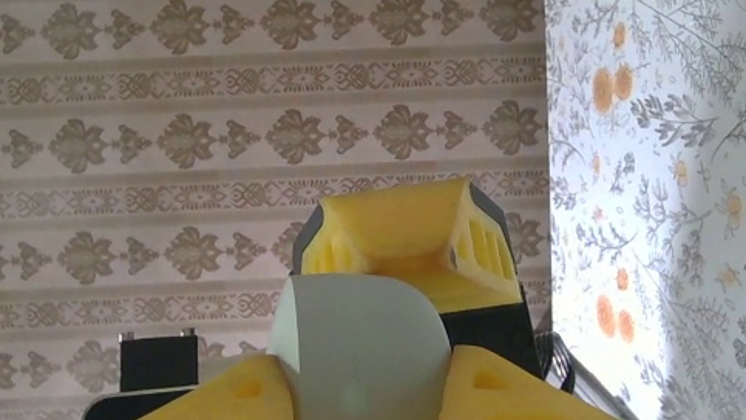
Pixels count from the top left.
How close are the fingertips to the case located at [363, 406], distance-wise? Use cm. 1.2 cm.
